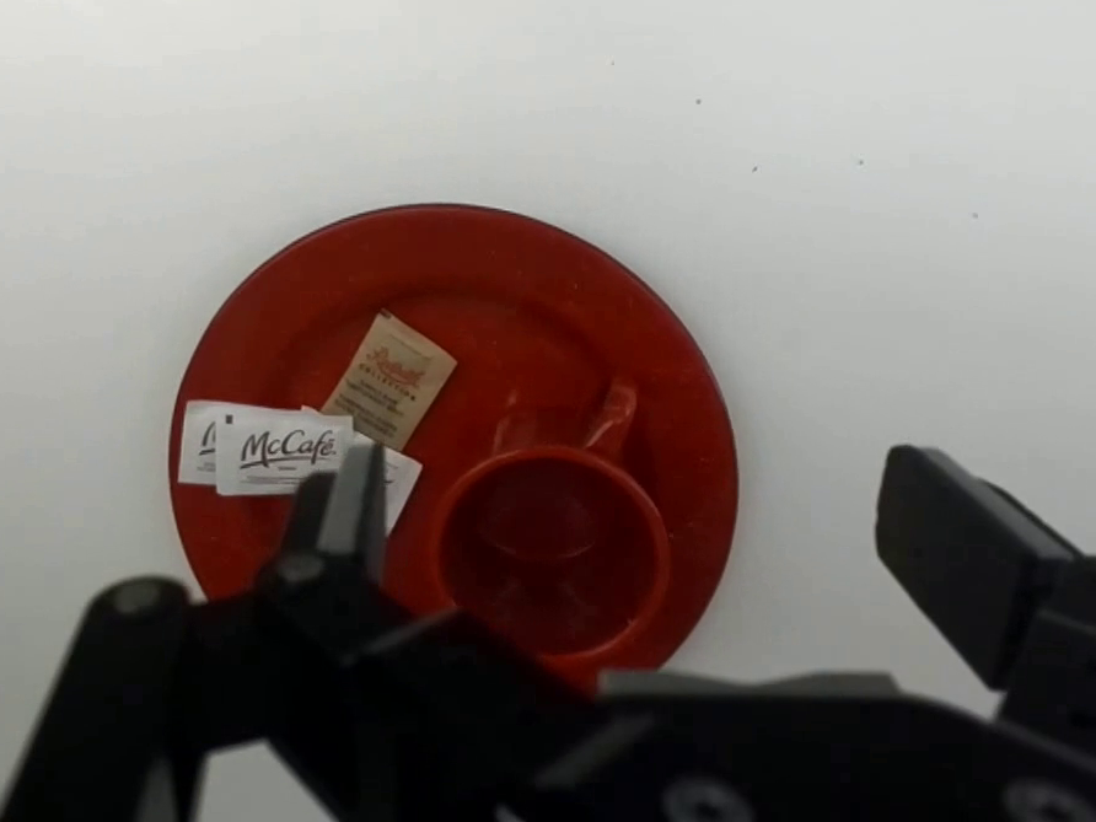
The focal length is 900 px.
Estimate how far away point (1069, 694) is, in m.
0.09
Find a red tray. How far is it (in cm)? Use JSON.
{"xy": [547, 320], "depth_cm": 40.4}
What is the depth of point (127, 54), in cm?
40.3
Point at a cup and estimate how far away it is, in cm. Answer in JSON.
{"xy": [552, 541], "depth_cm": 42.9}
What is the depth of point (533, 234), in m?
0.38
